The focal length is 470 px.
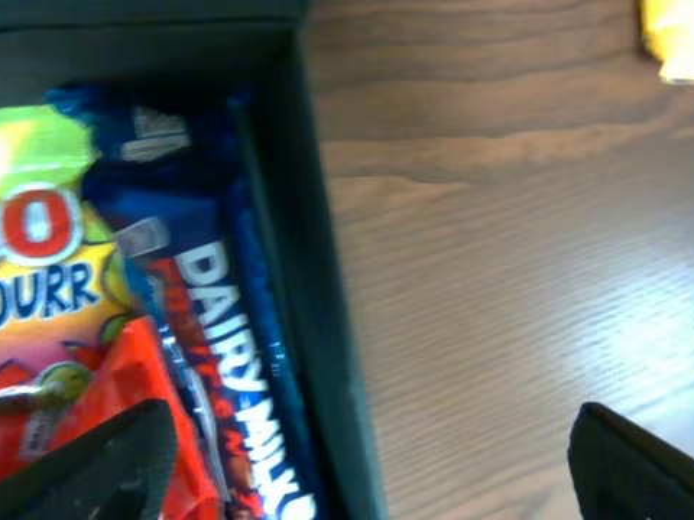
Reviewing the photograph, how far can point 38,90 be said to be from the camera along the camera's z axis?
0.125 m

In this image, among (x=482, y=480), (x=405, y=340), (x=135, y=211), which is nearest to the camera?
(x=135, y=211)

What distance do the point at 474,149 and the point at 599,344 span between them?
14.0 cm

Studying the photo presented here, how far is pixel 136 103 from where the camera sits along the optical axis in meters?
0.129

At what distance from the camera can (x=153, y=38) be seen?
10.2 centimetres

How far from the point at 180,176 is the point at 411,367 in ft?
0.454

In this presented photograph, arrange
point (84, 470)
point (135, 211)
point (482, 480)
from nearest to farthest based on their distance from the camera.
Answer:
point (84, 470) < point (135, 211) < point (482, 480)

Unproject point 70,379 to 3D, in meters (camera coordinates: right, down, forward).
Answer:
(-0.085, 0.037, 0.147)

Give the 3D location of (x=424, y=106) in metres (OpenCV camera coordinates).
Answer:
(0.034, -0.068, 0.206)

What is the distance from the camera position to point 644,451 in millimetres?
69

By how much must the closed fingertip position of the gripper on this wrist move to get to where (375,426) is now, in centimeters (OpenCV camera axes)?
(1.0, 4.4, 12.3)

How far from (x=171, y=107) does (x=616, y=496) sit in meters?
0.137

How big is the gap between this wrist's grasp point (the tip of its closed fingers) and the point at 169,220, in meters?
0.077

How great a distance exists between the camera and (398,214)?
0.208 metres

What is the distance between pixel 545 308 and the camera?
0.806 ft

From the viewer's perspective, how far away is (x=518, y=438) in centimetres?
25.0

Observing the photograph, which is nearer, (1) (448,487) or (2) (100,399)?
(2) (100,399)

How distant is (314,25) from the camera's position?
7.30 inches

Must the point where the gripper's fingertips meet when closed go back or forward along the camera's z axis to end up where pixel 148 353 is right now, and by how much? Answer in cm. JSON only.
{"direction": "forward", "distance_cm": 3.8}

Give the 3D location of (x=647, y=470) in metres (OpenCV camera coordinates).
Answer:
(0.044, 0.031, 0.067)

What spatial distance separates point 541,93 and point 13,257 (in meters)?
0.228

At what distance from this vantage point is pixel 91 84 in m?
0.123

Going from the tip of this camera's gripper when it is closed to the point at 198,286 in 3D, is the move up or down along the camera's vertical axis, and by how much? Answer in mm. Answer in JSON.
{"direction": "up", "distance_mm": 26}

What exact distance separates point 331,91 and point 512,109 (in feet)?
0.300

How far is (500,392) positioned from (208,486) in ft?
0.522

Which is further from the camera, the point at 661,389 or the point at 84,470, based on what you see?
the point at 661,389

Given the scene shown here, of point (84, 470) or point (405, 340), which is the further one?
point (405, 340)
